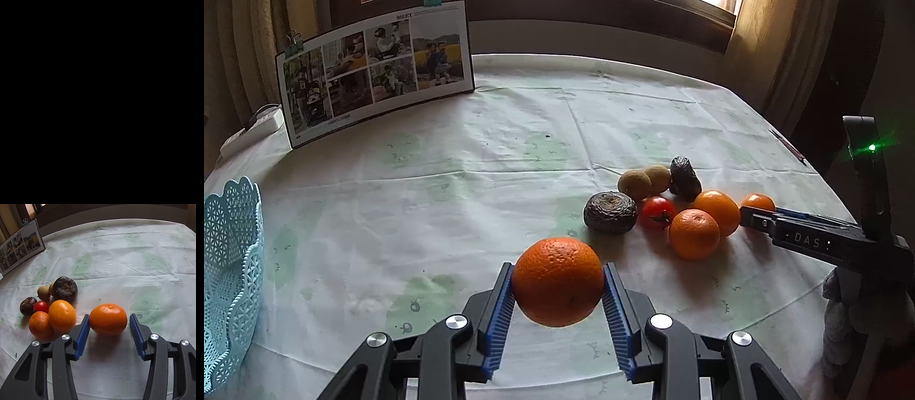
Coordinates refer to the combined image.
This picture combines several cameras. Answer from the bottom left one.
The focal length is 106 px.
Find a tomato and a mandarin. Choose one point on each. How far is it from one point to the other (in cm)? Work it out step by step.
Tomato: pixel (41, 306), depth ≈ 14.0 cm
Mandarin: pixel (108, 319), depth ≈ 10.2 cm
Gap in the image plane ≈ 10.6 cm
Depth gap = 14.0 − 10.2 = 3.8 cm
Straight-line distance = √(gap in the image plane² + depth gap²) = √(10.6² + 3.8²) = 11.3 cm
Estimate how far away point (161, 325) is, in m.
0.114
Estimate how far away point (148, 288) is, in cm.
15.3
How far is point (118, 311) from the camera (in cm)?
10.7
